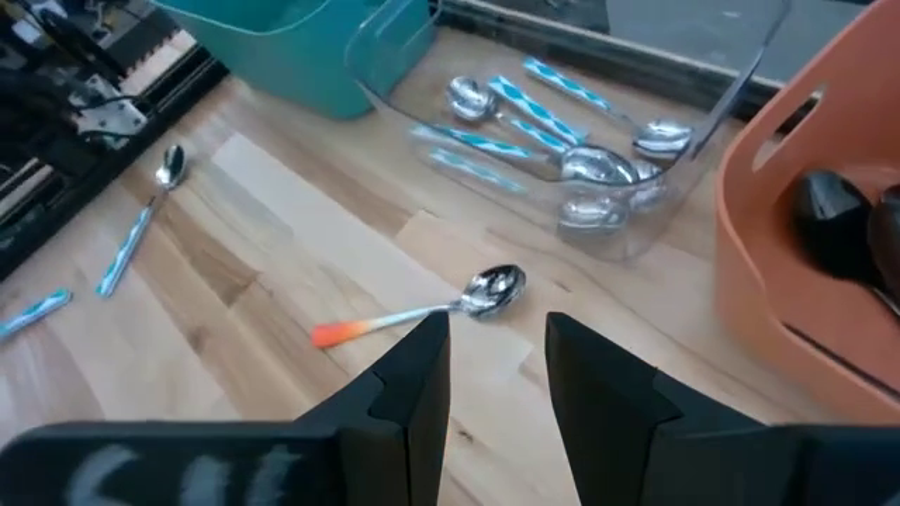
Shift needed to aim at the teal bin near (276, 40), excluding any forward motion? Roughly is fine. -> Left by 15 cm; up by 9 cm.
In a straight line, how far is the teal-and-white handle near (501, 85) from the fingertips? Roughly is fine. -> About 34 cm.
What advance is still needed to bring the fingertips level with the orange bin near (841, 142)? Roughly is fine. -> About 18 cm.
